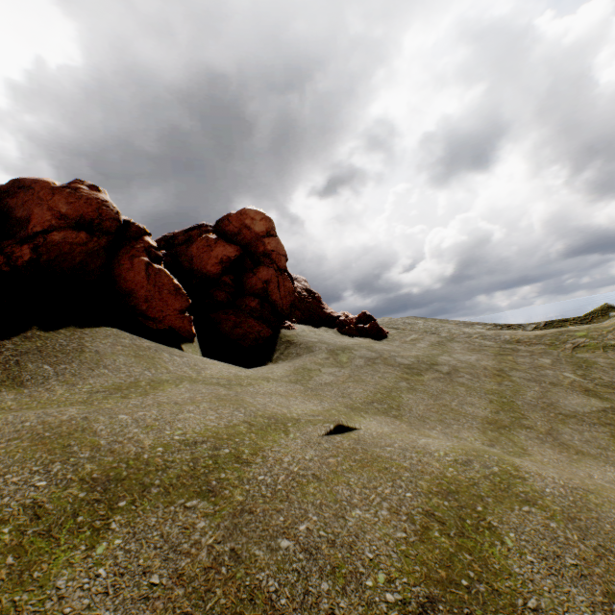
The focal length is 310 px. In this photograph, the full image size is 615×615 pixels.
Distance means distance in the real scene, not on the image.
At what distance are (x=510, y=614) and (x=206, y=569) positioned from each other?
2.92 meters

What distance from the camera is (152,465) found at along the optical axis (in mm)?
3971

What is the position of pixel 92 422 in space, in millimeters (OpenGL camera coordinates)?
(-3241, -1733, -4641)

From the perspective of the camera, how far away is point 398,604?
2.82 meters

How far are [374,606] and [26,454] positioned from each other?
4316 millimetres

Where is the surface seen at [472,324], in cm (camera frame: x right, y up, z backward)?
(3078, -314, -5744)

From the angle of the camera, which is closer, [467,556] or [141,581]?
[141,581]

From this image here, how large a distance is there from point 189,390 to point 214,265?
12.5 meters

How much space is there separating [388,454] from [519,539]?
200cm

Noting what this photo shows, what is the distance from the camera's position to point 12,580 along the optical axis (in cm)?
254

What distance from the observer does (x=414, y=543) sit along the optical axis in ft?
11.4

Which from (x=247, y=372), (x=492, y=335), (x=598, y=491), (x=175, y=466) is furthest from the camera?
(x=492, y=335)

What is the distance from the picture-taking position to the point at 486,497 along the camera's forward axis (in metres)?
4.42

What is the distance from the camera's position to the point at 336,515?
143 inches

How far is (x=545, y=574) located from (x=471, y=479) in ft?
4.93

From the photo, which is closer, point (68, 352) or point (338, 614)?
point (338, 614)

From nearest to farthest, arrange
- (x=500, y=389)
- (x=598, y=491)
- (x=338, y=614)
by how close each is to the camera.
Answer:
(x=338, y=614), (x=598, y=491), (x=500, y=389)

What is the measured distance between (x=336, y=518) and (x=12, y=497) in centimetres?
350

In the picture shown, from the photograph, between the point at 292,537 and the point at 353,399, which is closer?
the point at 292,537

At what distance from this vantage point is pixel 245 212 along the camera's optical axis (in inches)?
789

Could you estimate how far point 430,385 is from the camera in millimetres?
11977

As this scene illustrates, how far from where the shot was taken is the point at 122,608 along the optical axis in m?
2.49

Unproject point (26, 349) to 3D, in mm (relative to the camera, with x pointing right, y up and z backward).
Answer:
(-6284, -935, -6875)
